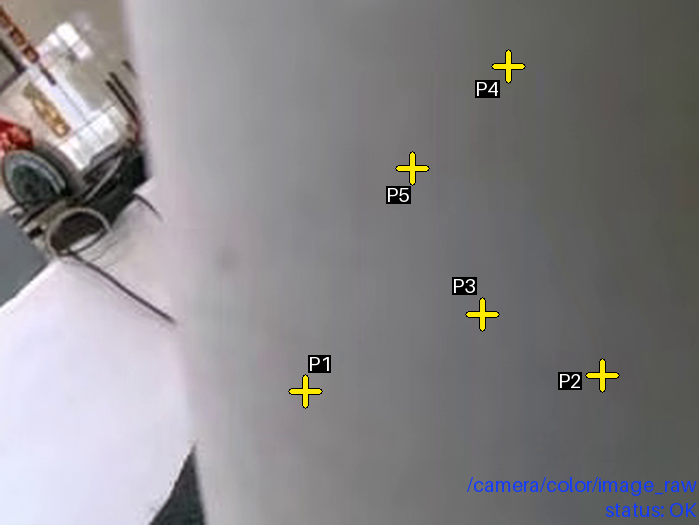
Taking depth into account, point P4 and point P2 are 0.7 inches apart.
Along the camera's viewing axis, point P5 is 1.8 inches out.
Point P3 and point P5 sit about 0.3 inches from each other.
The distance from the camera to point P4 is 1.7 inches.
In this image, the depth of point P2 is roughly 1.8 inches.
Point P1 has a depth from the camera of 2.1 inches.
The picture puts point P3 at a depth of 1.9 inches.
